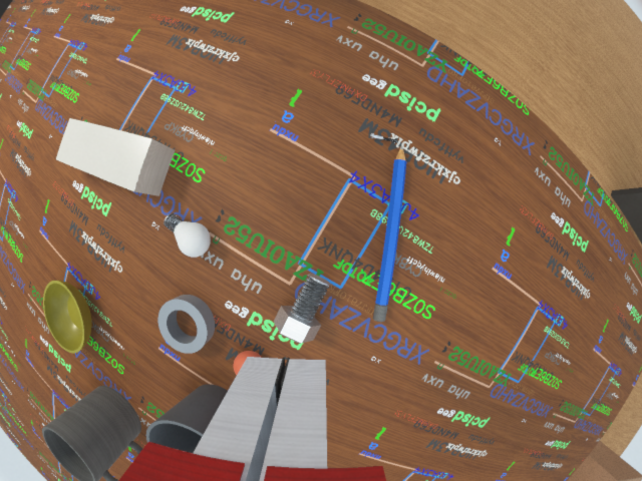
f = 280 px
Prompt: What depth would a depth sensor at the camera report for the mug @ (x=97, y=430) in mm? Tell me briefly.
Response: 181 millimetres from the camera.

Prompt: Looking at this photo, what's the depth of the bowl @ (x=67, y=316) in mm? Tell me briefly.
Response: 238 millimetres or so.

Prompt: At what distance from the camera does the spot at (x=521, y=13) appear in mm? Tell me briefly.
Response: About 1059 millimetres from the camera.

Prompt: Depth estimate for the bolt @ (x=303, y=312), please. Give it in mm. Tell me briefly.
Response: That's 213 millimetres.

Prompt: Not the pixel distance, the real one: how far is the bowl @ (x=67, y=316) from the bolt @ (x=303, y=312) in mm? Tell me briefly.
Response: My estimate is 301 millimetres.

Prompt: Depth check: is the block @ (x=116, y=156) in front of the spot at (x=447, y=71) from the camera's point of view?
Response: Yes.

Prompt: So how far away from us is the bulb @ (x=189, y=235) in this picture in mm? Tell me briefly.
Response: Maybe 207 millimetres.

